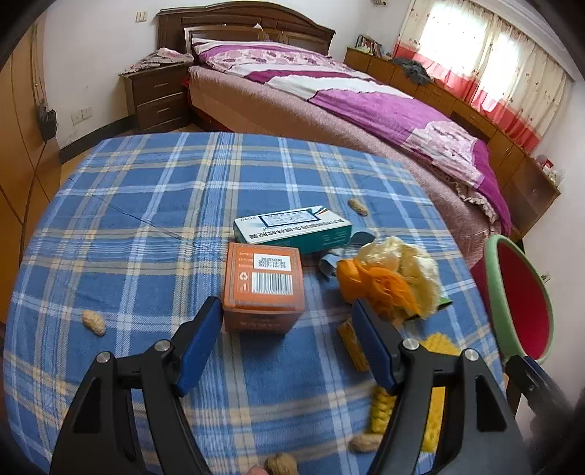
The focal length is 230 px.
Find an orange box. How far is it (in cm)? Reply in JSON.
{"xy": [263, 291], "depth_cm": 11.9}
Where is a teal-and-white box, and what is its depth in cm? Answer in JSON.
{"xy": [313, 228], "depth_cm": 17.6}
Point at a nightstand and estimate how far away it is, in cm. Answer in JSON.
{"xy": [155, 93], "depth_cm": 103.4}
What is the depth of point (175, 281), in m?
0.160
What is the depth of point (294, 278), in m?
0.128
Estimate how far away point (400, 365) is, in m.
0.066
